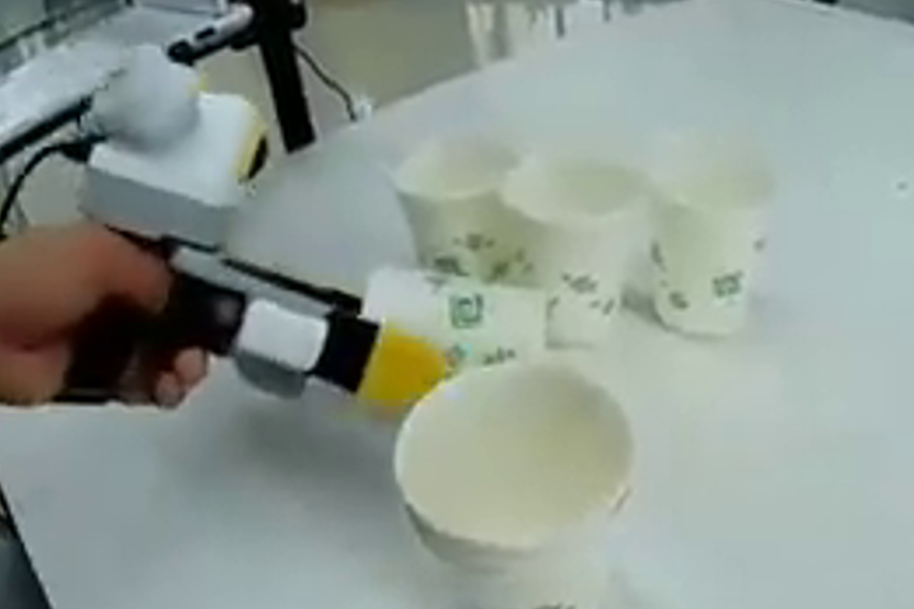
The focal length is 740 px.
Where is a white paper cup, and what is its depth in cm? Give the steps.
Location: (513, 463)
Endpoints: (407, 507), (618, 507)
Size in pixels = 618 - 407 = 211 px
True size ≈ 5.9 cm
Distance from the camera = focal length × true size / size in pixels = 740 × 5.9 / 211 = 20.7 cm
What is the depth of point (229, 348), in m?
0.265
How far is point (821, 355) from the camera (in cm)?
39.1
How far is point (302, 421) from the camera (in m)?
0.372
